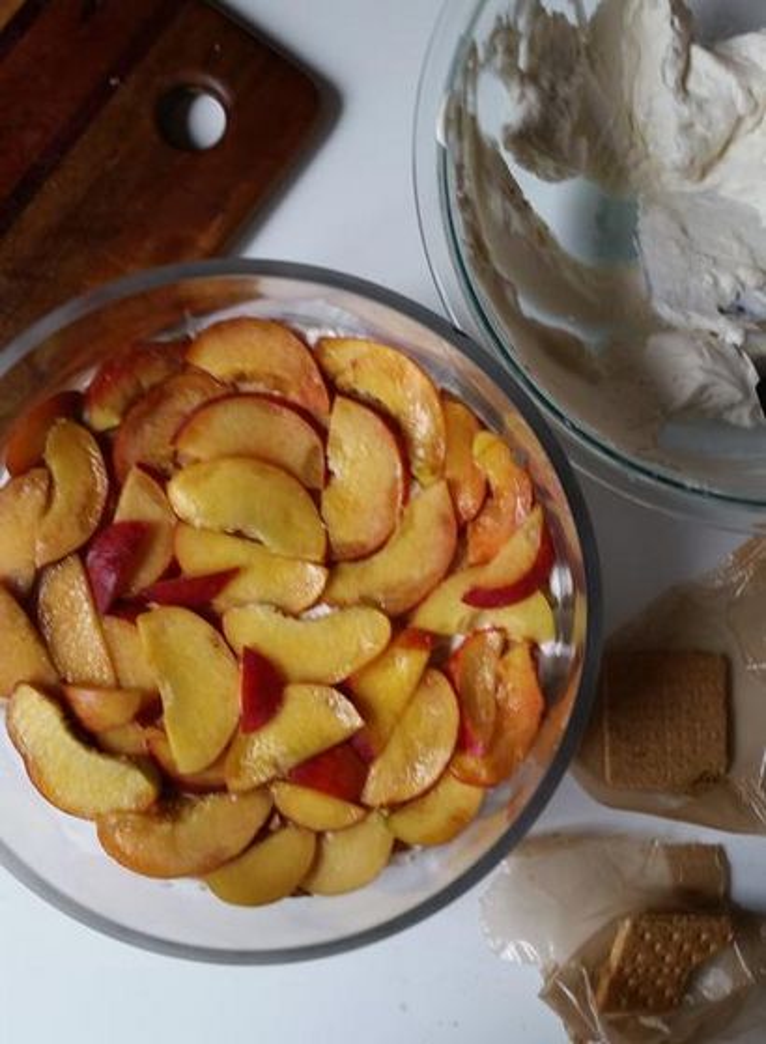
What is the depth value of the cutting board hole at <191, 118>? Answer: 895 millimetres
Find the distance between point <6, 415> and the camera. Answer: 858 millimetres
Tell me how far into the scene point <4, 32> sits, measured from the camera. Answer: 874 millimetres
What's the depth to the peach slice with red skin at <185, 833>? Answer: 832 millimetres
Give me the range from the camera to the graham cracker at <666, 719>. Answer: 887 millimetres
Report the point-to-point distance between the peach slice with red skin at <185, 833> and the graham cracker at <666, 719>. Answer: 208 millimetres
